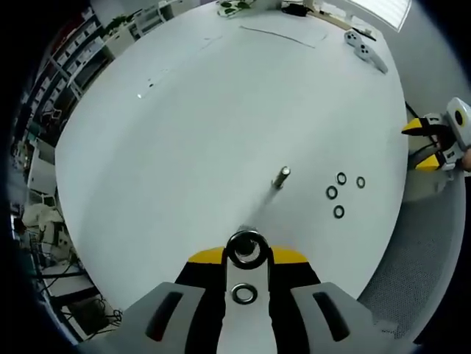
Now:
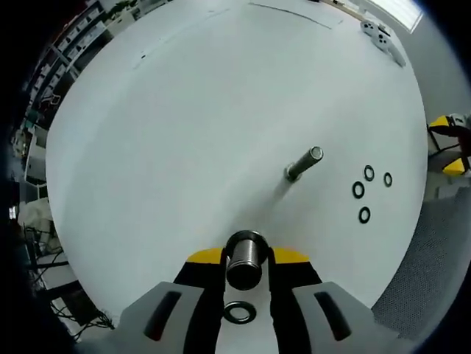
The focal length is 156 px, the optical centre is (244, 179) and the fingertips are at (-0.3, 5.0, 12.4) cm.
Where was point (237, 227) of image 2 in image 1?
[233, 229]
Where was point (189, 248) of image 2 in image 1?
[191, 250]
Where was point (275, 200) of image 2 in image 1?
[264, 205]
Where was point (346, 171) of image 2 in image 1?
[320, 178]
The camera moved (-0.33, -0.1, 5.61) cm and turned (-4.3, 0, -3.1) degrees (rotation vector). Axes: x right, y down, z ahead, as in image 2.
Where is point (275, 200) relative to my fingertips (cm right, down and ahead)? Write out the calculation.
Match in image 1: (264, 205)
Lens distortion: small
Corrected for the turn = (264, 205) rotated by (4.3, 0, 3.1) degrees = (263, 194)
Shift in x = 263 - 275 = -12 px
Pixels from centre = 263 - 244 = 19 px
Depth = (focal length · move right - pixels from centre · move ahead) / shift = (156 · (-0.33) - 19 · 5.61) / (-12) = (-51.48 - 106.59) / (-12) = -158.07 / (-12) = 13.2 cm
Right of the camera = (x - centre x) · depth / focal length = (275 - 244) · 13.2 / 156 = 2.6 cm
Down from the camera = (y - centre y) · depth / focal length = (200 - 179) · 13.2 / 156 = 1.8 cm
Offset = (right, down, depth) - fingertips = (2.6, 1.8, 13.2) - (-0.3, 5.0, 12.4) = (2.9, -3.2, 0.8) cm
Would the fingertips close on that exact spot? no
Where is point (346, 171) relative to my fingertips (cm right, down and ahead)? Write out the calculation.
Match in image 1: (320, 178)
Lens distortion: too large to triangulate
Depth by eye ≈ 14.1 cm
Right of the camera ≈ 10.9 cm
Down from the camera ≈ -0.9 cm
Offset = (right, down, depth) - fingertips = (10.9, -0.9, 14.1) - (-0.3, 5.0, 12.4) = (11.2, -5.9, 1.7) cm
Would the fingertips close on that exact spot? no
